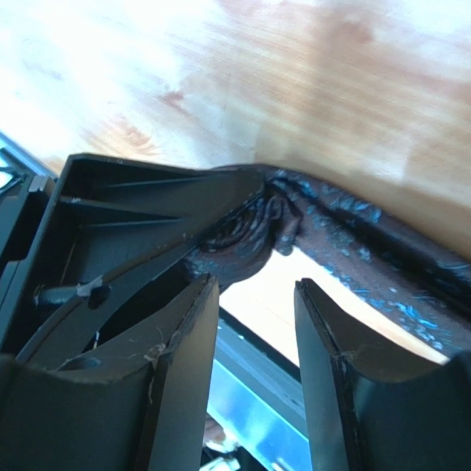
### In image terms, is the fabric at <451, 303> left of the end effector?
no

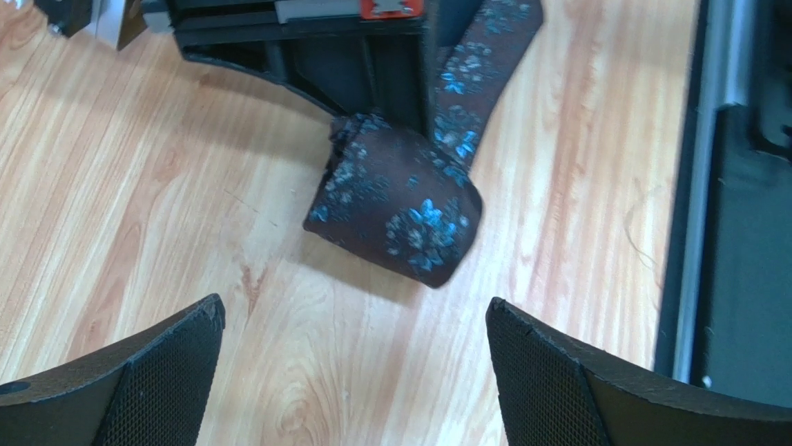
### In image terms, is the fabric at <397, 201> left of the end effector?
no

